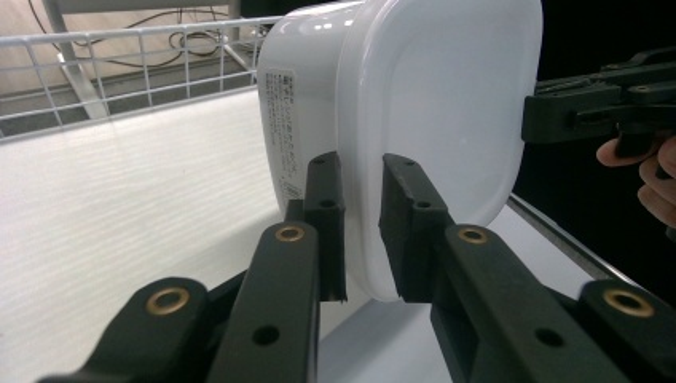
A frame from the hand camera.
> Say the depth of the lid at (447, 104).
approx. 6.5 inches
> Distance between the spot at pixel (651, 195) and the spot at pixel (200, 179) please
approx. 17.2 inches
